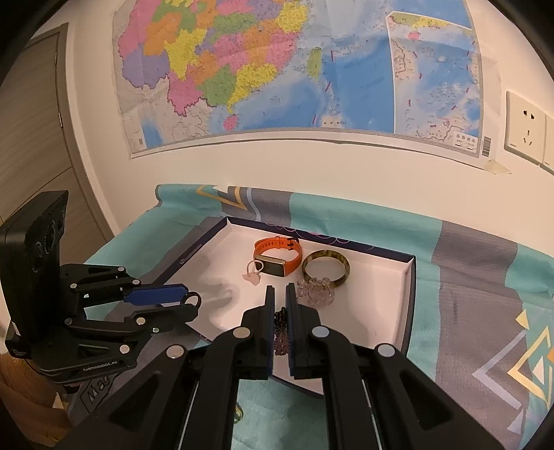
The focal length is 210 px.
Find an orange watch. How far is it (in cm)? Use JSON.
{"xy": [272, 266], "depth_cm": 26.5}
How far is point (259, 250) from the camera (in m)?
0.303
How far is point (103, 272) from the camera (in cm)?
14.7
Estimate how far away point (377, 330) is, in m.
0.193
